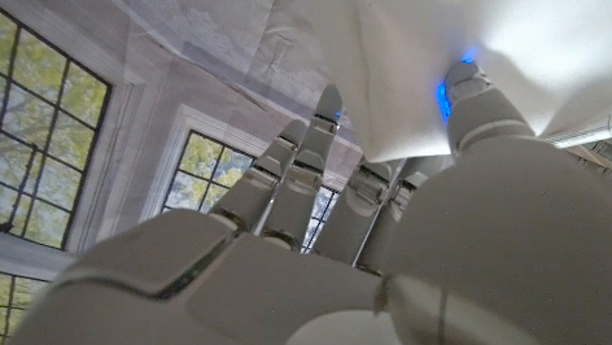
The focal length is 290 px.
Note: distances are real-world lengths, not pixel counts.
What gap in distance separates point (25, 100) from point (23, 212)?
0.533 feet

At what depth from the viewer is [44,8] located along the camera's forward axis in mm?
434

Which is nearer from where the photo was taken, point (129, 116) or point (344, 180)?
point (129, 116)

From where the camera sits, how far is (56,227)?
1.707 feet

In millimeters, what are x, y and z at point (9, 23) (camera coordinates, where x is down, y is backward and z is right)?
(-176, -434, -377)

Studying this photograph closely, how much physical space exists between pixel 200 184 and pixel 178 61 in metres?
0.188

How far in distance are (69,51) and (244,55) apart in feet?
0.760

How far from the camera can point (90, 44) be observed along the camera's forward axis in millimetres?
455

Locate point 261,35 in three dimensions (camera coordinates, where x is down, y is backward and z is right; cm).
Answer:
(-20.8, -49.9, -7.0)

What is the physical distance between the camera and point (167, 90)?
0.490 metres

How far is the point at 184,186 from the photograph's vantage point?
0.535 m

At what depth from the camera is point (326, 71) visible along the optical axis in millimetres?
538

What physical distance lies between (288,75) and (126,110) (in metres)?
0.257

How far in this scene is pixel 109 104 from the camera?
48.2 centimetres

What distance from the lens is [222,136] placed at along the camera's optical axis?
0.524 m

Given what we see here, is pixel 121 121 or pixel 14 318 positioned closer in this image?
pixel 121 121

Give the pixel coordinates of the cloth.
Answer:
(532,20)
